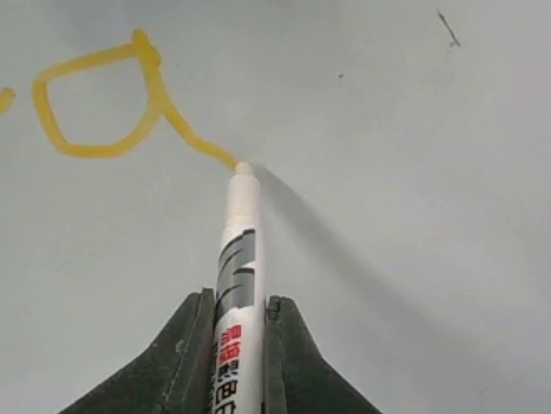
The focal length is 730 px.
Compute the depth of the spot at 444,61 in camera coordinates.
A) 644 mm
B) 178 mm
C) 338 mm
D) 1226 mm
B
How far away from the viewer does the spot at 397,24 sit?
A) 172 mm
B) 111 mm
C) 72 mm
A
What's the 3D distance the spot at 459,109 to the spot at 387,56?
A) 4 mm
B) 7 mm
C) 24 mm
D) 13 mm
C
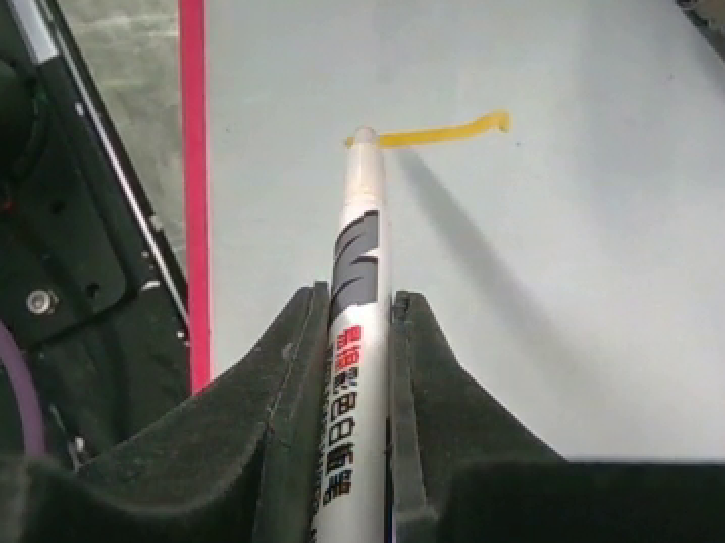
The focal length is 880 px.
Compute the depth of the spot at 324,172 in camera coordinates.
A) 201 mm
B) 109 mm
A
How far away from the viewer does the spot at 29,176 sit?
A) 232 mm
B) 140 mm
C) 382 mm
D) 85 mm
C
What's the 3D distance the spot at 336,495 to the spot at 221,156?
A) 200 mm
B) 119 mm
B
